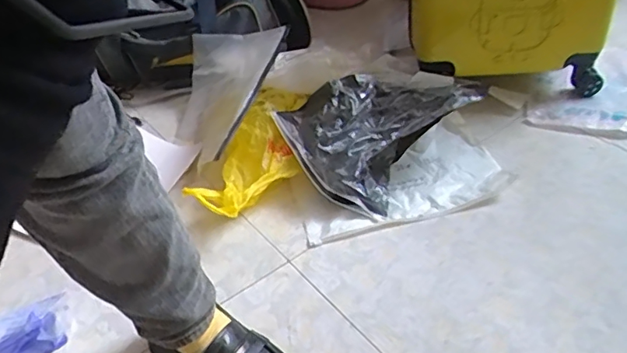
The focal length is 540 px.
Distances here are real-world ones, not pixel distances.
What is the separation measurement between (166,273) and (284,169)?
39.4 centimetres

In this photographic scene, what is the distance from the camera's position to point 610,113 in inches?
49.87

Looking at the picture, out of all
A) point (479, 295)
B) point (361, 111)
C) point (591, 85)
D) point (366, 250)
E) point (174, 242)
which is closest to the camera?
point (174, 242)

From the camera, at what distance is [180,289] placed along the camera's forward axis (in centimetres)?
54.6

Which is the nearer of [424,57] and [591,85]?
[424,57]

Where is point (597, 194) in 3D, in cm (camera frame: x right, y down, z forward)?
(50.5, 3.3, 95.7)

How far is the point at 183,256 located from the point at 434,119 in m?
0.526

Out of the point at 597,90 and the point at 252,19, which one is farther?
the point at 597,90

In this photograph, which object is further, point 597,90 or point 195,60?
point 597,90

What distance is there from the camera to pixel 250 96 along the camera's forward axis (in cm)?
95.7

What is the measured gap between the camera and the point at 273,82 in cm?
109.7

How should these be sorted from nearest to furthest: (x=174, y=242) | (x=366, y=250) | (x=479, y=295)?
(x=174, y=242)
(x=479, y=295)
(x=366, y=250)

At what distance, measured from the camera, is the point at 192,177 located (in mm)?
971

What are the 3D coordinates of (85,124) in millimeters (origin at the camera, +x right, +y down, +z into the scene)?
(-157, -36, 370)

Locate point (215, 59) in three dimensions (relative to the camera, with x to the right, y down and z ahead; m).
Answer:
(-0.201, -0.239, 1.098)

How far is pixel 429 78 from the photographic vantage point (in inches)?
43.63

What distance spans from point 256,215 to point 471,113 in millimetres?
523

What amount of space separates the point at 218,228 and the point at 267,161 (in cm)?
13.6

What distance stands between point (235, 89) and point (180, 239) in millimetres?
548

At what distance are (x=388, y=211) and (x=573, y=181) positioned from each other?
382mm

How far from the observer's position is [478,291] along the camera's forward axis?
0.756m

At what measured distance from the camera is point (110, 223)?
427 millimetres

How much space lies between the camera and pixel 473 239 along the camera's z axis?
848 mm
